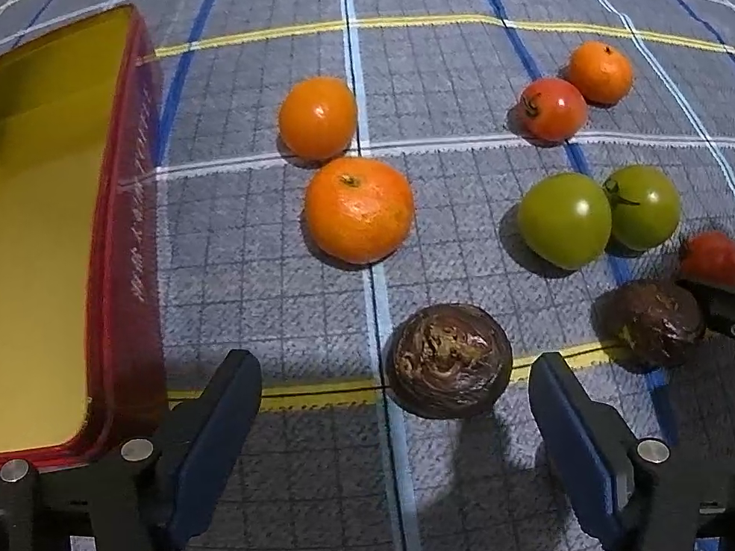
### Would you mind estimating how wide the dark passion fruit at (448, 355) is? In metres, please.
Approx. 0.039 m

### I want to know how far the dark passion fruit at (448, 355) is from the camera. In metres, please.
Approx. 0.134 m

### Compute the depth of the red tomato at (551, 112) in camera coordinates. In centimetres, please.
Approx. 19.8 cm

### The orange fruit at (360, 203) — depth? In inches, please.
Approx. 6.2 in

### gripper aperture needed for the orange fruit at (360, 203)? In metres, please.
Approx. 0.039 m

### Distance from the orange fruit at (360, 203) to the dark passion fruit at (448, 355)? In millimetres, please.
Approx. 59 mm

